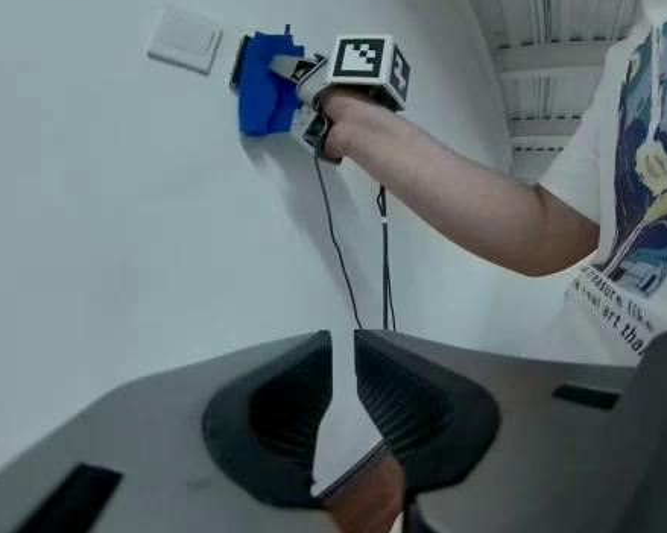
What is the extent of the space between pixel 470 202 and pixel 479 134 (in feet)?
5.084

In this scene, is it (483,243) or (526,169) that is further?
(526,169)

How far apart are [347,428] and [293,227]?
607mm

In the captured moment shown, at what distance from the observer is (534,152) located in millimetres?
3003

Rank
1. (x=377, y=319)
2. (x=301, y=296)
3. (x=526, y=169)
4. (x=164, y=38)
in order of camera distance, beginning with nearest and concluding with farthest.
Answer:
1. (x=164, y=38)
2. (x=301, y=296)
3. (x=377, y=319)
4. (x=526, y=169)

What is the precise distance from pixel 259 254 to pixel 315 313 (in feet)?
0.564

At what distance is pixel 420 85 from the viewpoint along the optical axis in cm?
60.9

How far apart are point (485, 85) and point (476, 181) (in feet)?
7.541

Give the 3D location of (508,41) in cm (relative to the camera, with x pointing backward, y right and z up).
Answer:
(-119.5, 172.6, 204.7)

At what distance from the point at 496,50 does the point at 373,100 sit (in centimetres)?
279.2

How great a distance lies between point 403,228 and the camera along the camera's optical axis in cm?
62.4

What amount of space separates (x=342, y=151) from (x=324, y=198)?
170 mm

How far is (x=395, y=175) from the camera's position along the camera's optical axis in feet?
0.767

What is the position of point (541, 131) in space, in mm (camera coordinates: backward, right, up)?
(-2448, 3347, 1957)

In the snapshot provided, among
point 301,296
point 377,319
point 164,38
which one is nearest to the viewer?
point 164,38

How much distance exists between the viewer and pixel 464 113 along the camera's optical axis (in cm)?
97.4

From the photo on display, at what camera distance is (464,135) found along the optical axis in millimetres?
982

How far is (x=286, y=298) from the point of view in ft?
1.322

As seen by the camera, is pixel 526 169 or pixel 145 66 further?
pixel 526 169

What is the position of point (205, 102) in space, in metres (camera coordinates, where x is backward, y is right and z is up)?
(-0.238, -0.179, 0.217)

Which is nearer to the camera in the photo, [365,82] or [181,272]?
[365,82]

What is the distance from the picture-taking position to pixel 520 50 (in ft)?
4.038

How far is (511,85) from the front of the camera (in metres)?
1.865
